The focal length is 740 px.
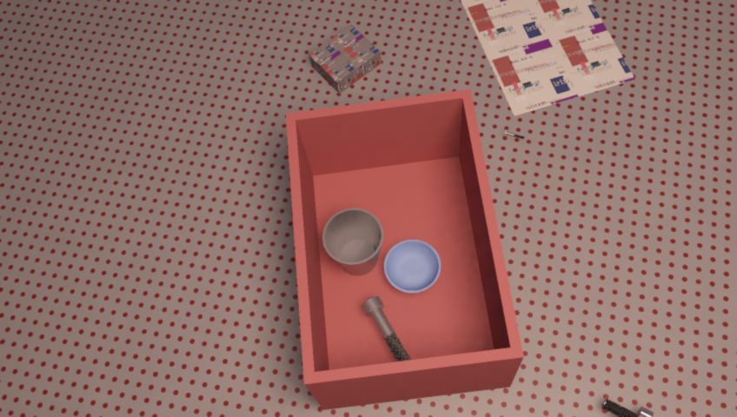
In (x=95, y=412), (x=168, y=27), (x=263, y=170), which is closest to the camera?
(x=95, y=412)

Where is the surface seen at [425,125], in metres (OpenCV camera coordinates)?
(0.083, -0.121, 1.082)

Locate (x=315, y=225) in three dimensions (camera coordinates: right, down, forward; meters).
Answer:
(-0.080, 0.025, 1.113)

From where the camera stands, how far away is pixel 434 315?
1071mm

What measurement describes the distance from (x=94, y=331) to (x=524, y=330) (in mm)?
632

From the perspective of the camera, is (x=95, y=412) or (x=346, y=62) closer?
(x=95, y=412)

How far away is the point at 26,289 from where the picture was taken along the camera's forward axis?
1.142 m

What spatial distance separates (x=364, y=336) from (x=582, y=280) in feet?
1.074

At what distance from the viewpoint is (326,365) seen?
1.020 meters

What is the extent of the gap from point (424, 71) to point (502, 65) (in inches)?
5.18

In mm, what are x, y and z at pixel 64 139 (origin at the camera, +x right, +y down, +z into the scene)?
(-514, -117, 1255)

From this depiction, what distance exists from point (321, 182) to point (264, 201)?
0.094 meters

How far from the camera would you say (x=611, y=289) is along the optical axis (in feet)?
3.509

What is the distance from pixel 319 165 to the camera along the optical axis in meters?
1.156

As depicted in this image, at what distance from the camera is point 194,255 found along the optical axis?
3.754ft

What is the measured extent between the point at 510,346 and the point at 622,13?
0.692 m

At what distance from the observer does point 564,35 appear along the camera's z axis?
126.5 centimetres

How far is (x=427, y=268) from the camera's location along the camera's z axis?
109.8 cm

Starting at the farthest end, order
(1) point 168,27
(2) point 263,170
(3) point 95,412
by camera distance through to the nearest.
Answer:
(1) point 168,27 → (2) point 263,170 → (3) point 95,412

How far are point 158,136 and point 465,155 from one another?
0.519 m

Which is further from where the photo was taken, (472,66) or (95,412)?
(472,66)

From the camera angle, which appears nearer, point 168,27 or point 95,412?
point 95,412

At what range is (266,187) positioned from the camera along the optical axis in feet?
3.889
